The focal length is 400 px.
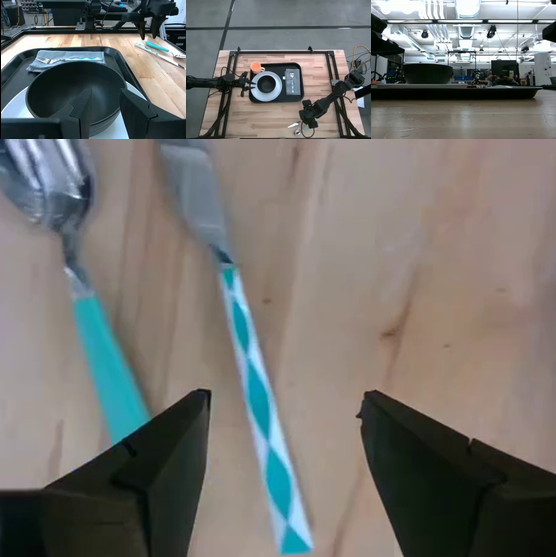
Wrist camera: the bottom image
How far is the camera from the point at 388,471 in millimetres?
91

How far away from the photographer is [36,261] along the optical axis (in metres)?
0.158

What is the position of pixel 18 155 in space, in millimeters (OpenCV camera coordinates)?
(-99, -74, 144)

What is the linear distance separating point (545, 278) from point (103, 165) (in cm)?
17.7

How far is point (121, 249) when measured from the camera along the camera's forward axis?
0.516ft

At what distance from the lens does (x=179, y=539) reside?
0.077 meters

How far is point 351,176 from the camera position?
0.150m

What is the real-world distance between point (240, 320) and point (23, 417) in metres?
0.109

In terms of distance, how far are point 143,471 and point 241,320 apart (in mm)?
99

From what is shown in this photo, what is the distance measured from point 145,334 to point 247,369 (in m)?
0.046

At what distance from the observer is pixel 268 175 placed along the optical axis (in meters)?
0.151

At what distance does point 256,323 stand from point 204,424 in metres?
0.072

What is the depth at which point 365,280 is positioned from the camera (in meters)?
0.157

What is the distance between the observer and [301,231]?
154 millimetres

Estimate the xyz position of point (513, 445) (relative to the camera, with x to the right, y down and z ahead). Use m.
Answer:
(0.096, 0.040, 0.166)

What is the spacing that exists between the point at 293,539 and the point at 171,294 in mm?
115

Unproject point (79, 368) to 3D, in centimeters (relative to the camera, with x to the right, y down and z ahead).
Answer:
(-8.6, 0.9, 16.6)

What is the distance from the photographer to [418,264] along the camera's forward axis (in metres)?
0.155
